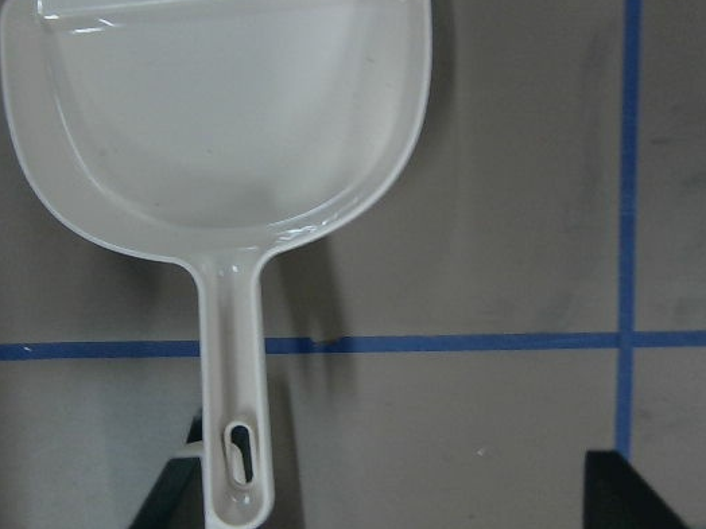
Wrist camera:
what is distance of the spot at pixel (642, 146) to the camera
Roughly is fine. Say it as you would aloud.
forty-one centimetres
How far off is the spot at pixel (542, 501) from whoever took this picture? Roughly is fine. Say it as you would aloud.
forty-three centimetres
distance from camera to the spot at pixel (272, 373)? Roughly is fine. Say it as you would aloud.
forty-two centimetres
Using depth, how far is the spot at pixel (248, 27) from the spot at pixel (515, 22)? Roughly is fine. Say it as you would aloud.
seventeen centimetres
how far away is the spot at pixel (248, 27) from the camera in this shot
Roughly is fine. Say it as you would aloud.
thirty-nine centimetres
How far does the spot at pixel (515, 22) lie from the point of view of this shot? Roughly is fine. Say it as you would aloud.
forty centimetres
Please tell me the depth of the spot at pixel (520, 209) as seen from the camera. Roughly is fine. Say it as you would aloud.
forty-one centimetres
What's the z-distance of the spot at pixel (344, 486) from the camera? Roughly is fine. Say it as you would aloud.
forty-three centimetres
